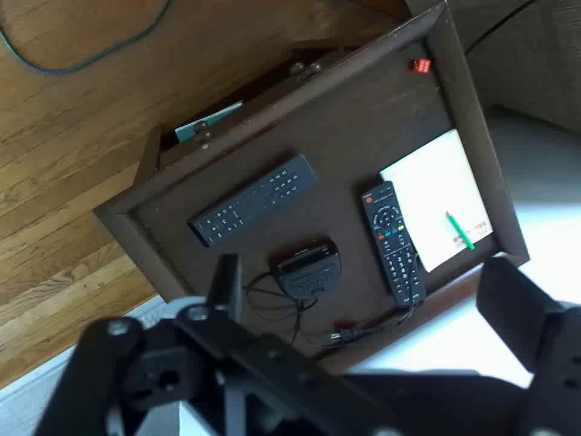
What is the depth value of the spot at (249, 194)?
57.9cm
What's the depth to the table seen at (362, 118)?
60.4cm
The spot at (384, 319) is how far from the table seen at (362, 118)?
33.0cm
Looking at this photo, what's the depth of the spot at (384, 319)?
73.2cm
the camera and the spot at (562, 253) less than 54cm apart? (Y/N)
N
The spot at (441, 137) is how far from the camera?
63.7cm
